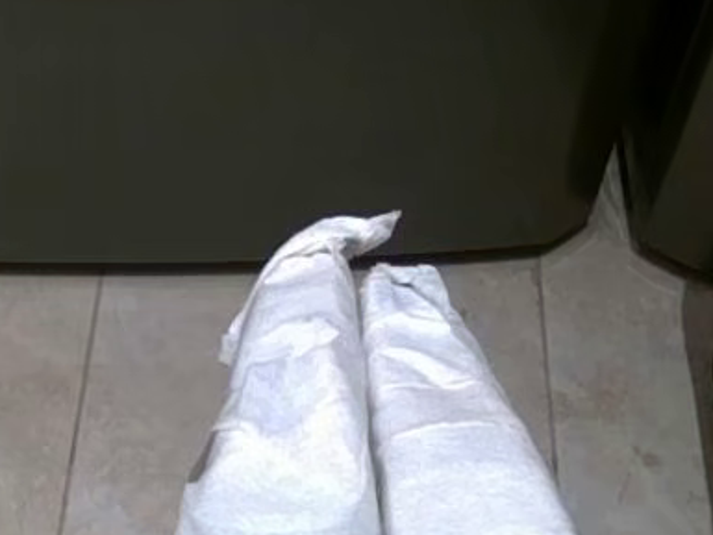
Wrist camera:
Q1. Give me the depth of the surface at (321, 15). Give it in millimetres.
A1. ~724 mm

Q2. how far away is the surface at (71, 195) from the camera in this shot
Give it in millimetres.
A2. ~837 mm

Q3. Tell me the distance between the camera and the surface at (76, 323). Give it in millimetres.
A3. ~893 mm

